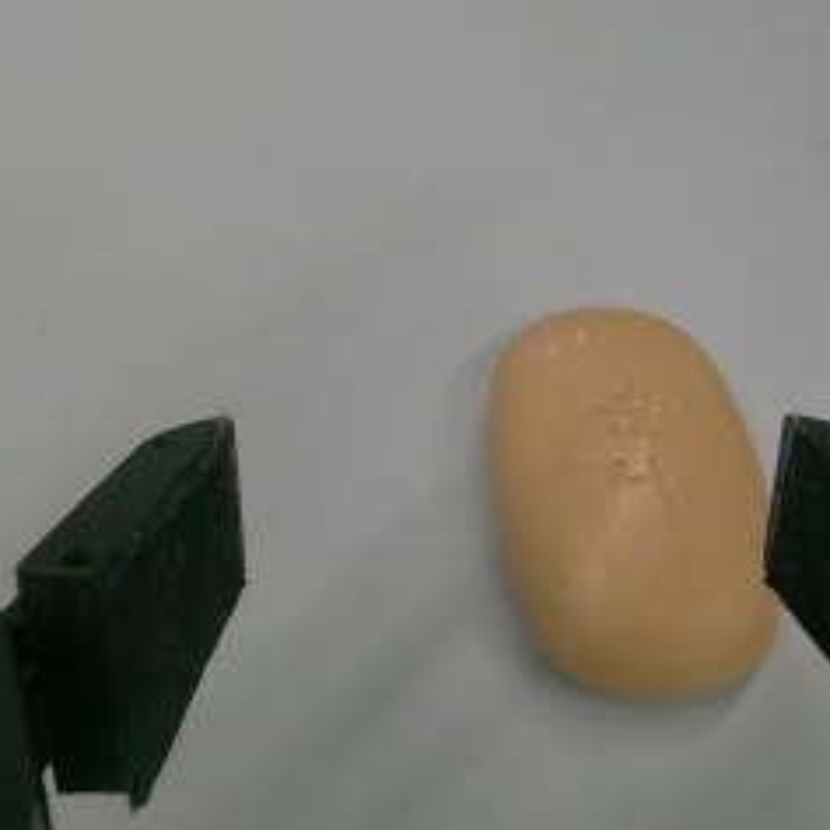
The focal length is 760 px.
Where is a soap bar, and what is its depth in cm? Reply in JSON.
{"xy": [628, 495], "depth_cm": 15.2}
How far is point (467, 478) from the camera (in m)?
0.182
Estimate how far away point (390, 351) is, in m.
0.203
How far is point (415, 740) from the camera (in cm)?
15.1
